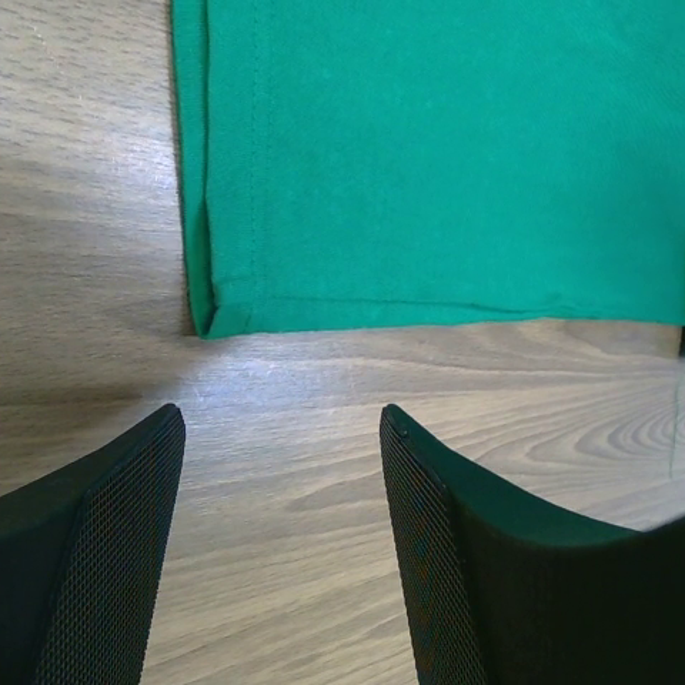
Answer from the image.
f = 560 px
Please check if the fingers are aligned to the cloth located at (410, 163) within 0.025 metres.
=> No.
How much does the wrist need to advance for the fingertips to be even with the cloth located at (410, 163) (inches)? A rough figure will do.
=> 4
